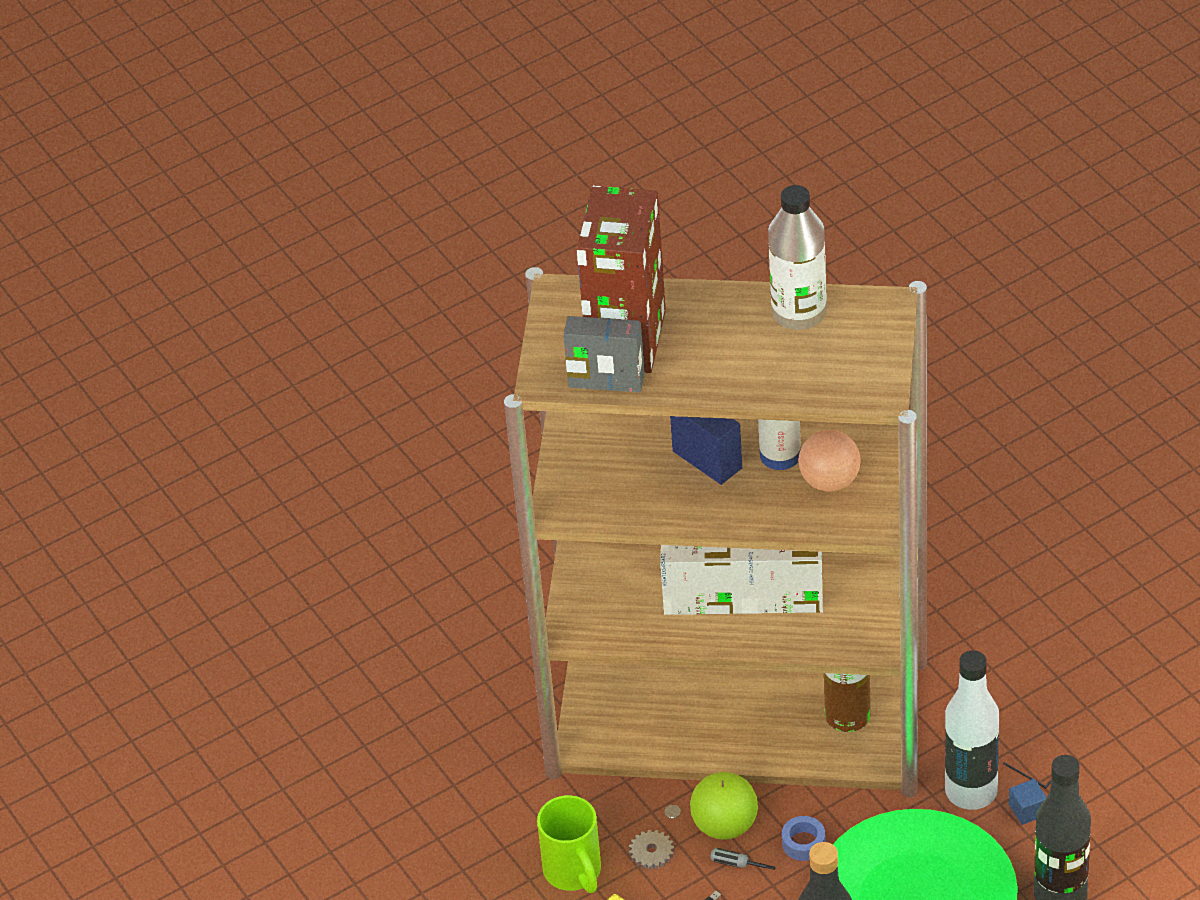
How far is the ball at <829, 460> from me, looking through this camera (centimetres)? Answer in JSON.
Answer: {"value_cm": 445}
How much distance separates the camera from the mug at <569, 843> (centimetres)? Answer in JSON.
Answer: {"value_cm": 462}
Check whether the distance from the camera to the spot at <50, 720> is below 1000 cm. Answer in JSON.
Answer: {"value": true}
